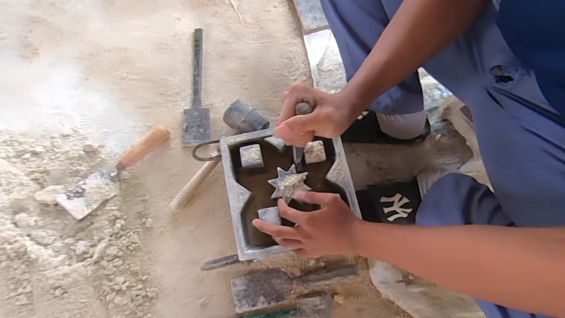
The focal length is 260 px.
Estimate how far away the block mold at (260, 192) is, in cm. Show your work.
Endpoints: (228, 201), (351, 177)
Real span ≈ 25.1 cm
Span in the image = √((351 - 228)² + (201 - 177)²) = 125 px
Depth = focal length · real span / span in the image = 260 · 25.1 / 125 = 52.2 cm
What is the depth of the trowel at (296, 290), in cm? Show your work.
Endpoints: (230, 281), (358, 274)
Real span ≈ 27.1 cm
Span in the image = √((358 - 230)² + (281 - 274)²) = 128 px
Depth = focal length · real span / span in the image = 260 · 27.1 / 128 = 55.0 cm
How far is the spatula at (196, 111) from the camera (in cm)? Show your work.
Endpoints: (196, 28), (196, 144)
Real span ≈ 29.6 cm
Span in the image = 144 - 28 = 116 px
Depth = focal length · real span / span in the image = 260 · 29.6 / 116 = 66.3 cm
